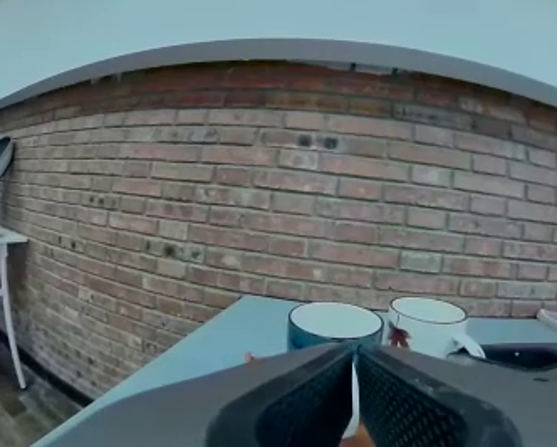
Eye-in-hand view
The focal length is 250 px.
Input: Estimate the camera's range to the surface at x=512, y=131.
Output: 500 mm
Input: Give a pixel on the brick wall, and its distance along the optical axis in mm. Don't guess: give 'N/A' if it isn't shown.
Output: x=312, y=200, 664 mm
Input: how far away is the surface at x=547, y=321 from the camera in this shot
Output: 418 mm
